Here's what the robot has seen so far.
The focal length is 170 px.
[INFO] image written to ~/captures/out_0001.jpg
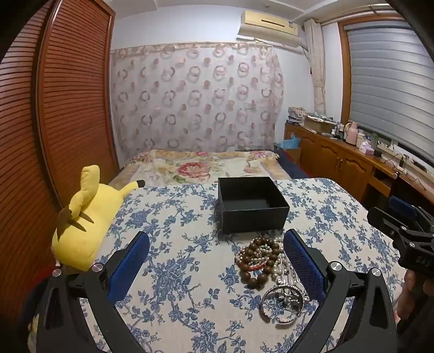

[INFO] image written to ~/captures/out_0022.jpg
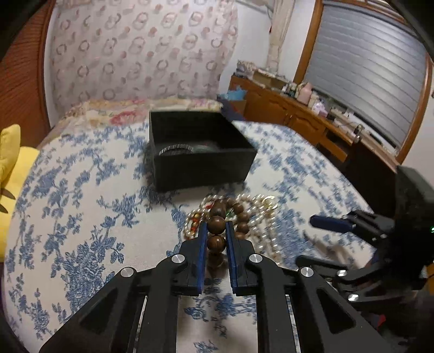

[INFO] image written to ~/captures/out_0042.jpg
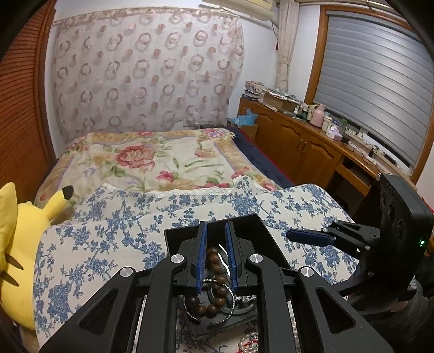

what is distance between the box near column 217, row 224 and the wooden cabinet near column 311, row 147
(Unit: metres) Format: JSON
{"result_m": 1.39}
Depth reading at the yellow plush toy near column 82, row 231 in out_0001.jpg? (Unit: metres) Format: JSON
{"result_m": 0.39}
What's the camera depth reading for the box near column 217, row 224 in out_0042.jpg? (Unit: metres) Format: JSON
{"result_m": 0.21}
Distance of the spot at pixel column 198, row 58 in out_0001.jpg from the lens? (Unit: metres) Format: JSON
{"result_m": 1.66}
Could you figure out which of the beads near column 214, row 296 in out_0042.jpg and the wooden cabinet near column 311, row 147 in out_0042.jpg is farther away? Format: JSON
{"result": "wooden cabinet"}
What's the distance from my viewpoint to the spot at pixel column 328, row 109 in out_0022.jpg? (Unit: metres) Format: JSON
{"result_m": 1.29}
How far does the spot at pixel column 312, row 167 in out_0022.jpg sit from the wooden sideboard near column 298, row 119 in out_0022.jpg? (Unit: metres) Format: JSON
{"result_m": 1.22}
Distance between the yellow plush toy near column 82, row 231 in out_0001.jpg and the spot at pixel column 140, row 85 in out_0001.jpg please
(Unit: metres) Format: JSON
{"result_m": 2.00}
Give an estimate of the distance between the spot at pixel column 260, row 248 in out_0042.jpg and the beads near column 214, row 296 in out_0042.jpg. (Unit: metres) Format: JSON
{"result_m": 0.09}
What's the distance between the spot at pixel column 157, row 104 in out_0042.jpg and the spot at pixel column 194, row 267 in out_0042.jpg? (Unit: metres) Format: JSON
{"result_m": 1.99}
